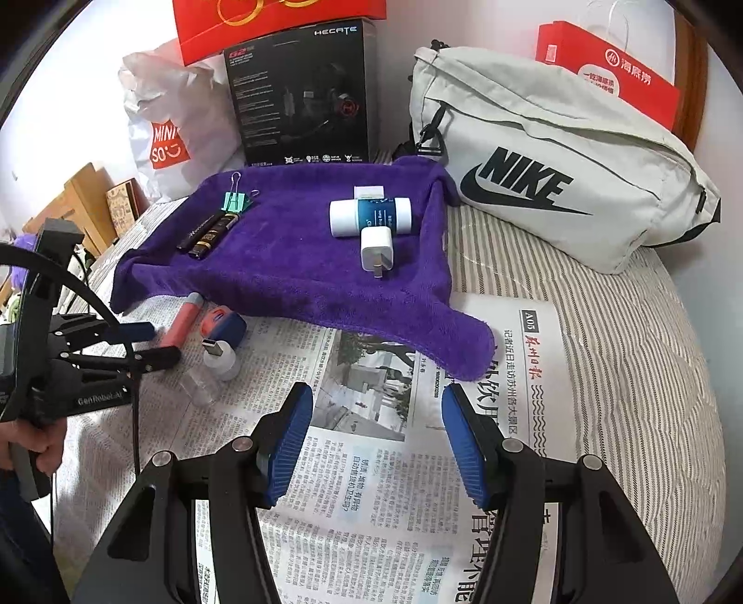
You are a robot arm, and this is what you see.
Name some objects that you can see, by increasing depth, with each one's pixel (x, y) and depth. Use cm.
1. newspaper: [376, 507], 13.2 cm
2. pink tube: [181, 326], 20.7 cm
3. white power adapter: [377, 254], 22.7 cm
4. white blue bottle: [348, 218], 24.9 cm
5. purple towel: [282, 258], 26.0 cm
6. teal binder clip: [234, 201], 31.9 cm

